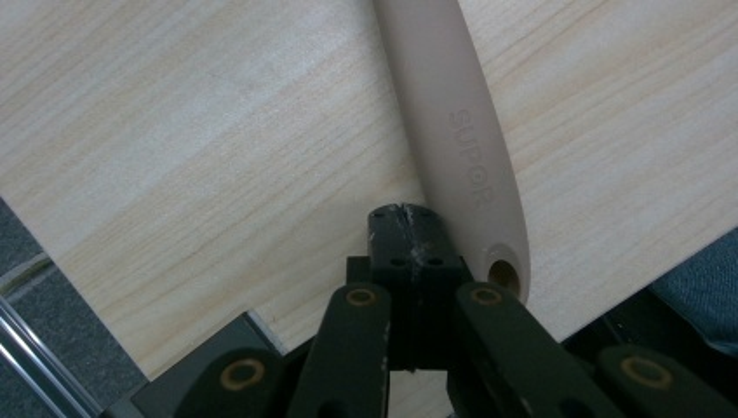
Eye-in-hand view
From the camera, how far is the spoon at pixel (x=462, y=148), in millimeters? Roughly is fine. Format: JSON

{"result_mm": 123}

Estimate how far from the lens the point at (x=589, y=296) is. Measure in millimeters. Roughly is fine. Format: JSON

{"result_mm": 161}

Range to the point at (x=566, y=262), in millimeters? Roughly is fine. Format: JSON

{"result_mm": 158}

